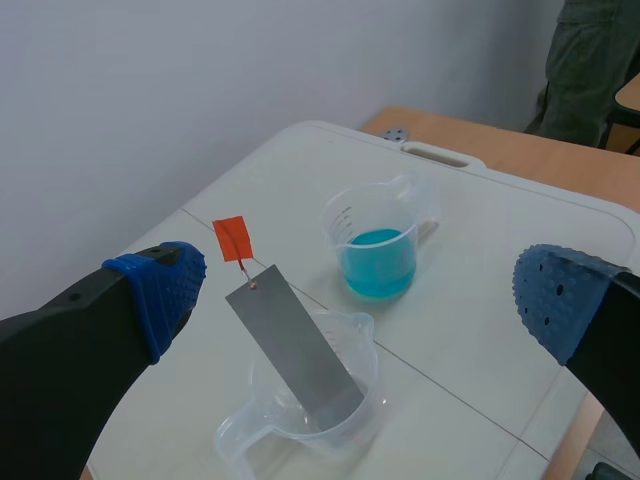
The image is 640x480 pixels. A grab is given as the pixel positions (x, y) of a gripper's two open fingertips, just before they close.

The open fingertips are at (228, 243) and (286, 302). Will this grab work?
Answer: Yes

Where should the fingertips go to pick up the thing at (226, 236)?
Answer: [[249, 313], [253, 235]]

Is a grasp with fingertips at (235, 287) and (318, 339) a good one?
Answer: No

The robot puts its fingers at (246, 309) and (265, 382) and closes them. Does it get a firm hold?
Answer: No

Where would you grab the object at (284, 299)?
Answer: [[214, 359], [317, 268]]

